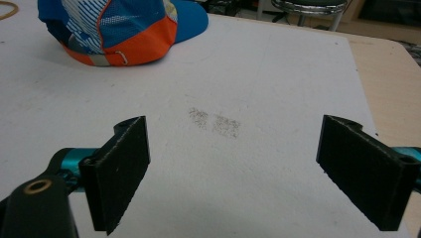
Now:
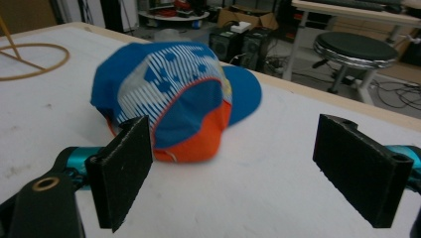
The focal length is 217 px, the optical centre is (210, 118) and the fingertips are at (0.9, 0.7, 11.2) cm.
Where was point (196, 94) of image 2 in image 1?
out of view
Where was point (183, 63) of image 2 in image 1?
out of view
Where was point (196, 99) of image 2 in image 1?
[135, 2]
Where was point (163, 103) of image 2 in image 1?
[102, 0]
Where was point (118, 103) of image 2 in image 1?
[64, 8]
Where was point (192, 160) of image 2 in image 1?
[141, 61]
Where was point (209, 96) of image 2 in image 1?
[150, 5]
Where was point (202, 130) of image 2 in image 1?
[146, 31]
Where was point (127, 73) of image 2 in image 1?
out of view
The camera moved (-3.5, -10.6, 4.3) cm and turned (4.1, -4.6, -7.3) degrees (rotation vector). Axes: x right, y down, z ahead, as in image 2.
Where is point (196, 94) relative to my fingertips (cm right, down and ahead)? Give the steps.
Same point in image 1: out of view, so can't triangulate
Estimated depth: about 22.3 cm
Right of the camera = (x - centre x) * depth / focal length = (196 - 210) * 22.3 / 217 = -1.4 cm
Down from the camera = (y - centre y) * depth / focal length = (94 - 118) * 22.3 / 217 = -2.5 cm
Offset = (right, down, depth) - fingertips = (-1.4, -2.5, 22.3) - (0.9, 0.7, 11.2) = (-2.3, -3.2, 11.1) cm
Is that point where the fingertips would close? no
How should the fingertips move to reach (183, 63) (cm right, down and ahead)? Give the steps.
Same point in image 1: out of view, so can't triangulate
Estimated depth: about 21.7 cm
Right of the camera = (x - centre x) * depth / focal length = (183 - 210) * 21.7 / 217 = -2.7 cm
Down from the camera = (y - centre y) * depth / focal length = (63 - 118) * 21.7 / 217 = -5.5 cm
Offset = (right, down, depth) - fingertips = (-2.7, -5.5, 21.7) - (0.9, 0.7, 11.2) = (-3.6, -6.2, 10.5) cm
Is that point where the fingertips would close? no
